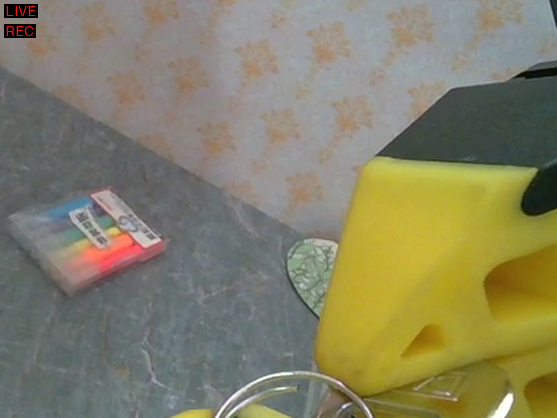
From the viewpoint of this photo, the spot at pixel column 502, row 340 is 3.0 inches away.
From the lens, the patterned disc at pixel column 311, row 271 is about 27.1 inches away.
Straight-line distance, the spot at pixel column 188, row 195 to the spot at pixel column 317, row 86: 8.5 inches.
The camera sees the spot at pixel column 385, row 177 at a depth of 3.5 inches.
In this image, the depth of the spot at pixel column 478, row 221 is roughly 2.8 inches.
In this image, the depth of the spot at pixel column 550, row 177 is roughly 2.7 inches.
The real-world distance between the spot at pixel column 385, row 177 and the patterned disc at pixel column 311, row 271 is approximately 23.8 inches.
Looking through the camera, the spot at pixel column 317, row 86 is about 28.0 inches away.
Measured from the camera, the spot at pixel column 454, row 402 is 2.9 inches away.
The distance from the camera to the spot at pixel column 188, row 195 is 27.0 inches.
